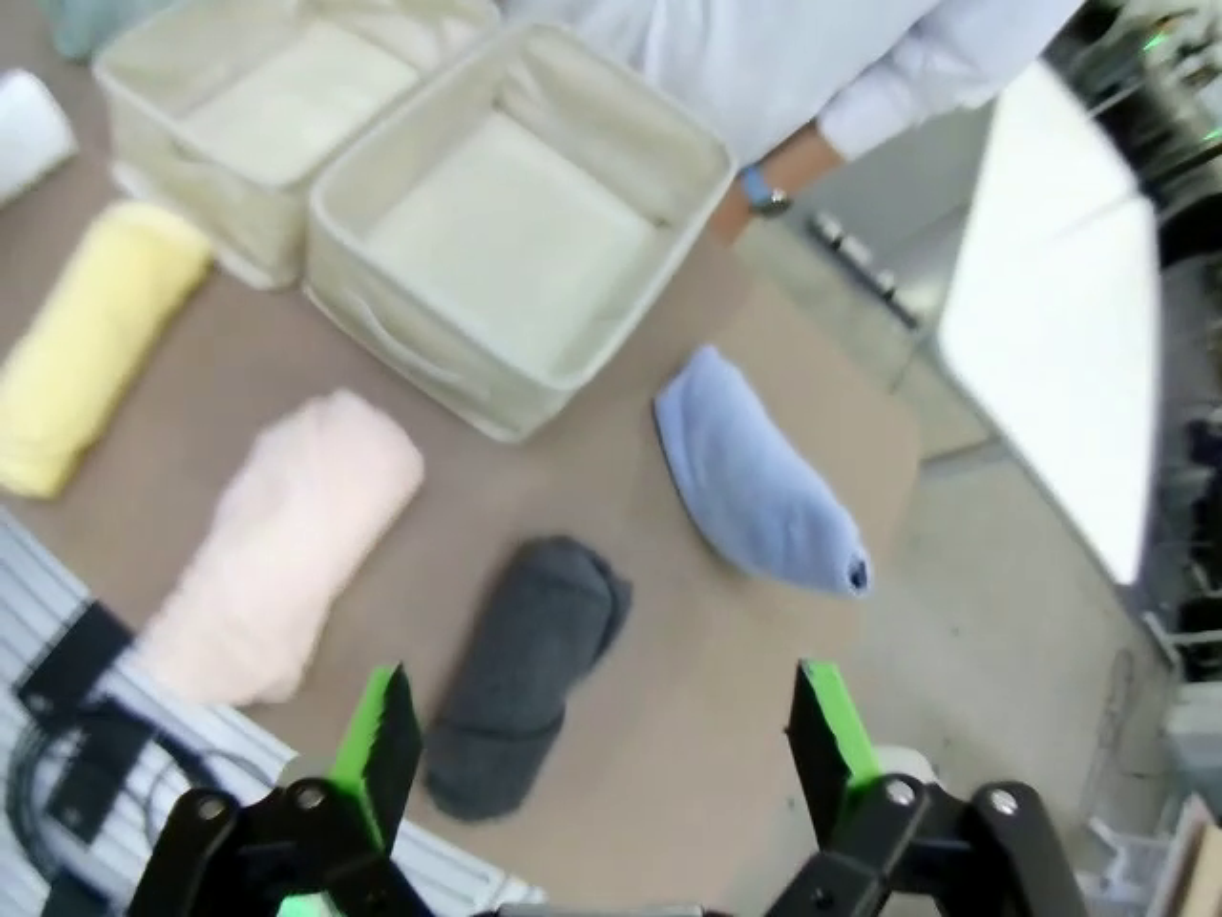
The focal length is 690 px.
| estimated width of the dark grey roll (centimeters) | 8.1 |
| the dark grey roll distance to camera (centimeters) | 43.8 |
